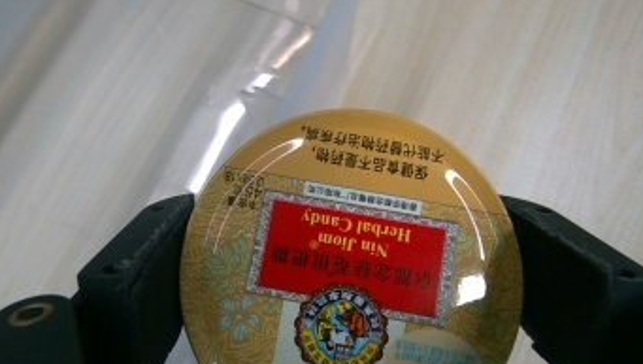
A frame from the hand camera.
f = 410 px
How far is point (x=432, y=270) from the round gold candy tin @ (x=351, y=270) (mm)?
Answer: 16mm
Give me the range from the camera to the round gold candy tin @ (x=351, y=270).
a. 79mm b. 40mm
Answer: a.
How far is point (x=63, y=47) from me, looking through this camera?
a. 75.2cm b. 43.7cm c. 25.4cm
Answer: c.
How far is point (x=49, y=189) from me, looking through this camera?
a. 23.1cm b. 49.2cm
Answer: a.
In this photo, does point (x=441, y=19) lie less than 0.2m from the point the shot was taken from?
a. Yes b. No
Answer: b.
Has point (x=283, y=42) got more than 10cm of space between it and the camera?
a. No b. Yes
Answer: b.
